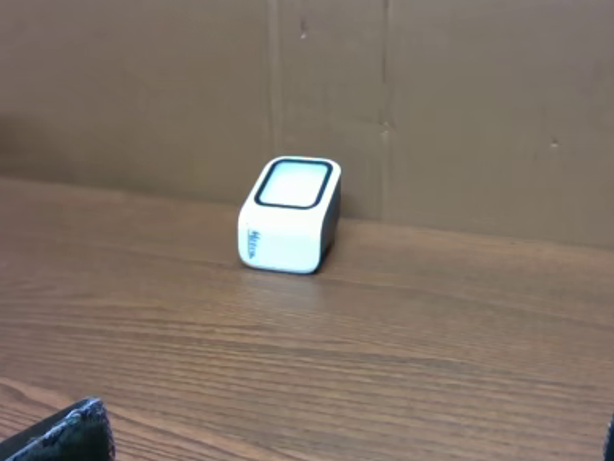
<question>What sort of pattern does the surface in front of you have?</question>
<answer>Brown wood grain</answer>
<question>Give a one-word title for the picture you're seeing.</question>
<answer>Solitude</answer>
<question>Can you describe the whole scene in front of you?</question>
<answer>A small white block-like object with rounded edges and a dark-outlined square on top sits on a brown wooden surface. Behind it is a plain brown wall that looks like cardboard. Dark parts of my gripper show at the lower edges of the view.</answer>
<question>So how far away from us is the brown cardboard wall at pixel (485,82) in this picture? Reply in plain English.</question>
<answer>Its depth is about 548 millimeters.</answer>
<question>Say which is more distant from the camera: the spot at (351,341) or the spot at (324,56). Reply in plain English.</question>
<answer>The more distant is the spot at (324,56).</answer>
